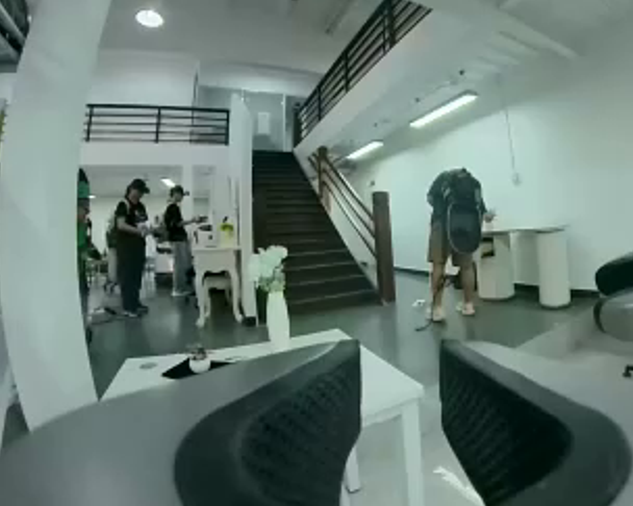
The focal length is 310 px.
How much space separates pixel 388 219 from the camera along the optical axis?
3.540 m

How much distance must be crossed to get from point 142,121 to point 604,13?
742.3 centimetres

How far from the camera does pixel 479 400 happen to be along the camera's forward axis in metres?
0.085

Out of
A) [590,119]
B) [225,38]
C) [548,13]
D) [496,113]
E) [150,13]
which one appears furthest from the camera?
[225,38]

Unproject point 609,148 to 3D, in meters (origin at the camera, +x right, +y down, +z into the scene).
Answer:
(2.536, -0.821, 1.890)

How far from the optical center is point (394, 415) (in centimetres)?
75.7

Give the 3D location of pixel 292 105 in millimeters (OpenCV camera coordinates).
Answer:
(-652, -3305, 6722)

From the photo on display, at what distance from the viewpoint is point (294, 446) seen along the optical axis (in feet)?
0.291

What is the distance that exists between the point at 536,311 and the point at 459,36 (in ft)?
8.520

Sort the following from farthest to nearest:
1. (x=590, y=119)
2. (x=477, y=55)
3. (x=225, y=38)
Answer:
(x=225, y=38)
(x=477, y=55)
(x=590, y=119)

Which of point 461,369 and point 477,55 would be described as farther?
point 477,55

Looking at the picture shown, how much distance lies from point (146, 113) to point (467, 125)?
6012mm

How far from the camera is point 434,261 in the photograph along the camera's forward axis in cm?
262.8

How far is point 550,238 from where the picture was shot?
7.626ft

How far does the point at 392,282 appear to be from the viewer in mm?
3606

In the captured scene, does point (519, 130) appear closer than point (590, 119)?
No

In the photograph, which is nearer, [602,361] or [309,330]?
[602,361]

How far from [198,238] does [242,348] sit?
2446mm

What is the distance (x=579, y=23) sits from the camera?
1.680m

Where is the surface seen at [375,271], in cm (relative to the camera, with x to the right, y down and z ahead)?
(73.9, 25.0, 398.3)

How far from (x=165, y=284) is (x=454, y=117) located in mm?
5132

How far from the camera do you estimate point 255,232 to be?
3241 mm

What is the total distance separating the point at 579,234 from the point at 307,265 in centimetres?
308.2
